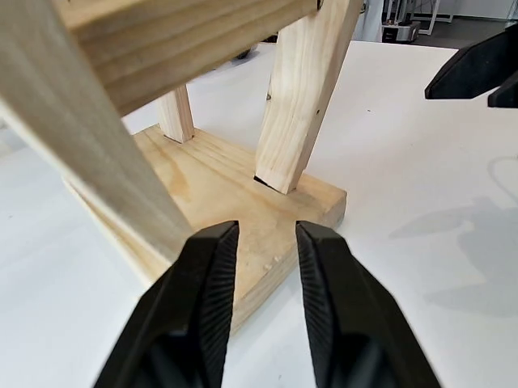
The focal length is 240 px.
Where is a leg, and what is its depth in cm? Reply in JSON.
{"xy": [312, 44], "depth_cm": 12.8}
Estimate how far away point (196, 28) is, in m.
0.085
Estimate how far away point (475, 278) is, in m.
0.152
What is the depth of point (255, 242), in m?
0.155
